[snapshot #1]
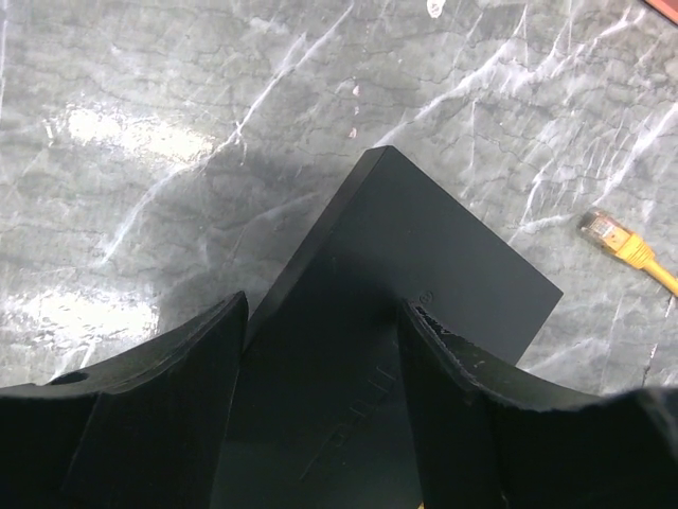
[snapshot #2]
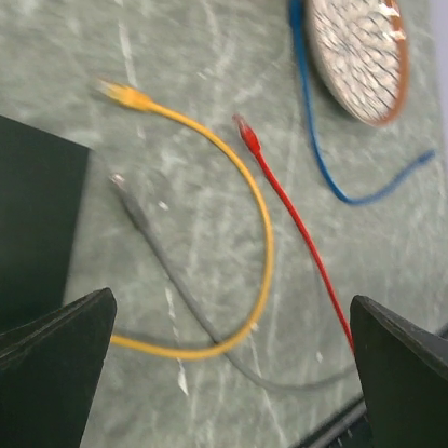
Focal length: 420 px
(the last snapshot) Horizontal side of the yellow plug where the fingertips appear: right
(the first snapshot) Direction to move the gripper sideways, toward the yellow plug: right.
